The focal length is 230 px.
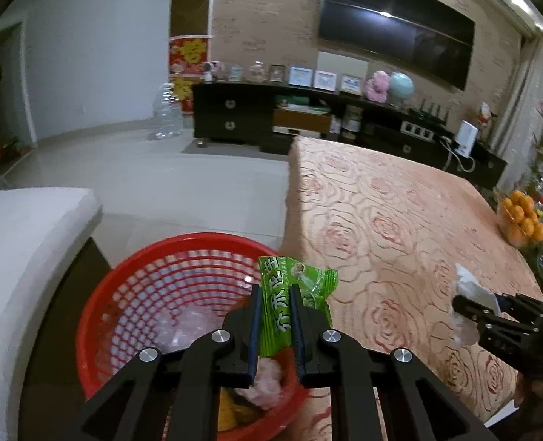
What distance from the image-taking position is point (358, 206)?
0.405 metres

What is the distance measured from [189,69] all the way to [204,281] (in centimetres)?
181.2

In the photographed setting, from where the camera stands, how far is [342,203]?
40.7cm

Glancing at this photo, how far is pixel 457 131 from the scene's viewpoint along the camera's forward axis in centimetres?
127.7

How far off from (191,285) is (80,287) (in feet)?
1.069

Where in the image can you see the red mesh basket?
[121, 286]

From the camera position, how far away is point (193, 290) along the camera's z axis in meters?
0.266

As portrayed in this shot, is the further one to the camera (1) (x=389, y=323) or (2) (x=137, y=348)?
(1) (x=389, y=323)

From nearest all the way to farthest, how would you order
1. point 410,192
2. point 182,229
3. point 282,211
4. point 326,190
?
point 326,190, point 410,192, point 182,229, point 282,211

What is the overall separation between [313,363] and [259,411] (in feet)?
0.653

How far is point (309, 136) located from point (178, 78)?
114.9 centimetres

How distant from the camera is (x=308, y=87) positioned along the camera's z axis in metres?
1.204

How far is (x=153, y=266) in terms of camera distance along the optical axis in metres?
0.226

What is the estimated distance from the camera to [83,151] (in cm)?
148.8

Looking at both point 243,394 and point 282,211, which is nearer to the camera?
point 243,394

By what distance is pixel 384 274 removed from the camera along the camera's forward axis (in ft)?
0.961

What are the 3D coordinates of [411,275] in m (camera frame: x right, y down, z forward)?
(0.206, 0.078, 0.292)

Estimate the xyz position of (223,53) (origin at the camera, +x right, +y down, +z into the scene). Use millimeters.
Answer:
(-355, -1254, 1391)
